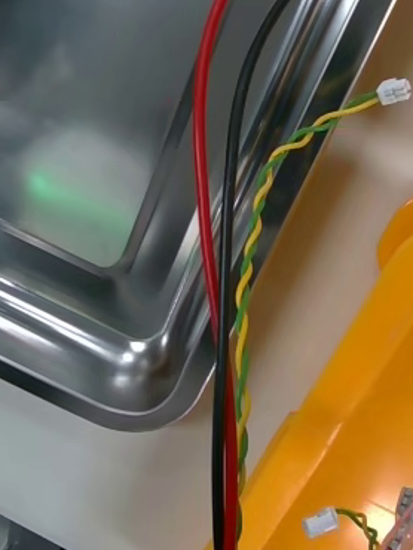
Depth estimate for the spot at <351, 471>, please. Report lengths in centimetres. 27.3 centimetres
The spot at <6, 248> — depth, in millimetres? 272 millimetres
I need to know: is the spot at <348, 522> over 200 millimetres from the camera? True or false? true
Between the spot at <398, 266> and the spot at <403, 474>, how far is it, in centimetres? 14.3 centimetres
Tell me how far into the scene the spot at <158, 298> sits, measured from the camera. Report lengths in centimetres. 26.3 centimetres
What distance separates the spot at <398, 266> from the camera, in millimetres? 167 millimetres
